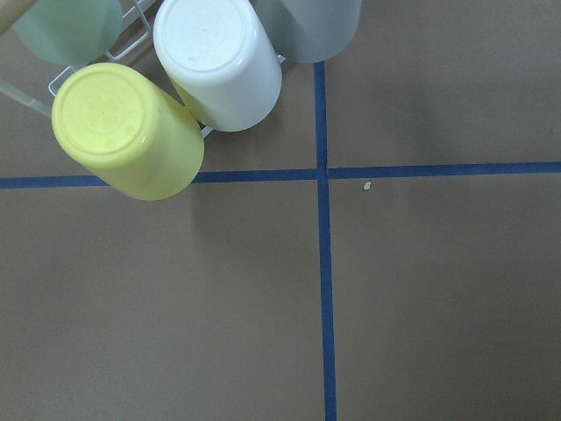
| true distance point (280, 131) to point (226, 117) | 11 centimetres. |
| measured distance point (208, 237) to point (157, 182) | 12 centimetres. |
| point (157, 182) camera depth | 25 centimetres. |
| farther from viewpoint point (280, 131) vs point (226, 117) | Point (280, 131). |
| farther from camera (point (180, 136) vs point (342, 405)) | Point (342, 405). |
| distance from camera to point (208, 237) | 36 centimetres. |
